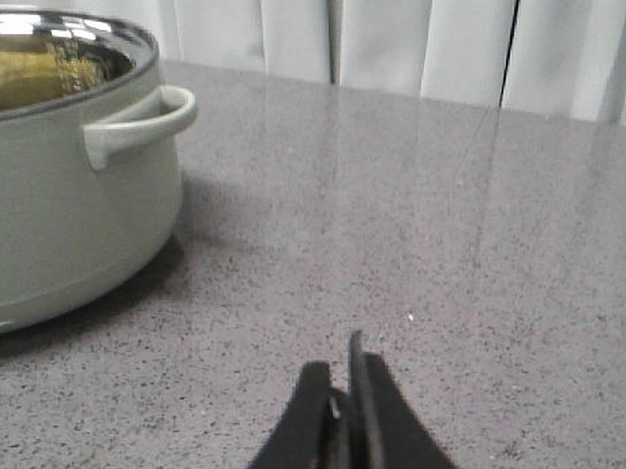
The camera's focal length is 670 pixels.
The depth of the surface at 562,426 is 13.3 inches.
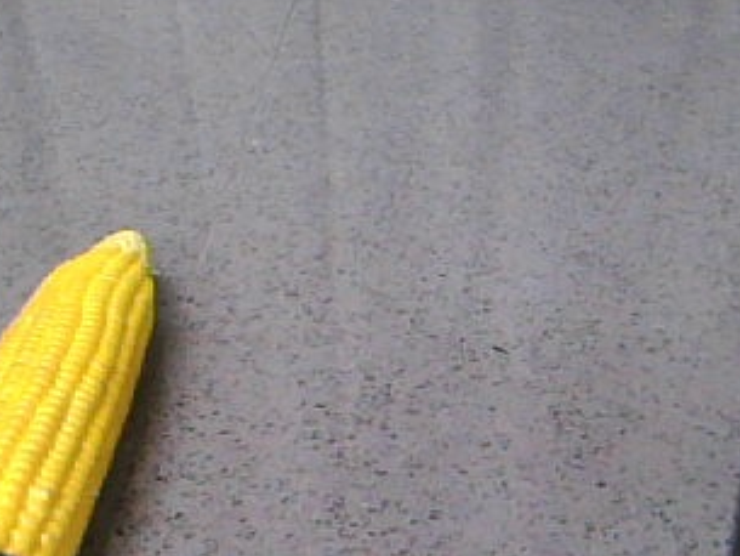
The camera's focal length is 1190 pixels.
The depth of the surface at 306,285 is 18.8 inches.
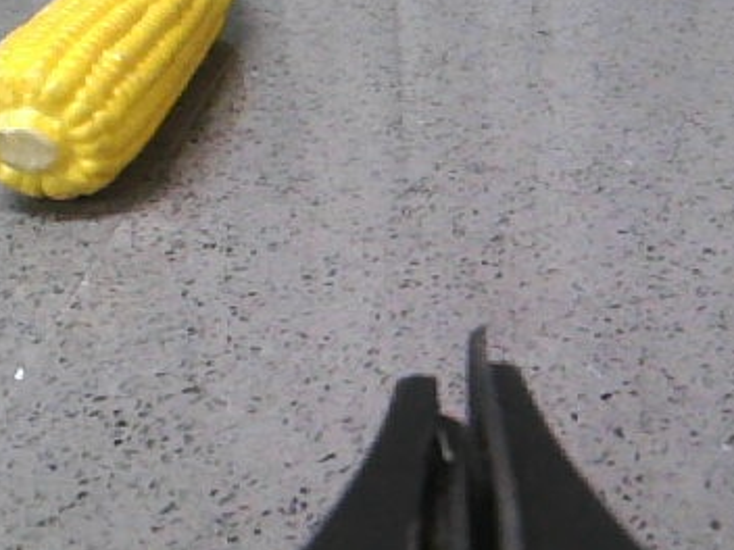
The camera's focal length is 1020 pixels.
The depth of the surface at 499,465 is 3.6 inches.
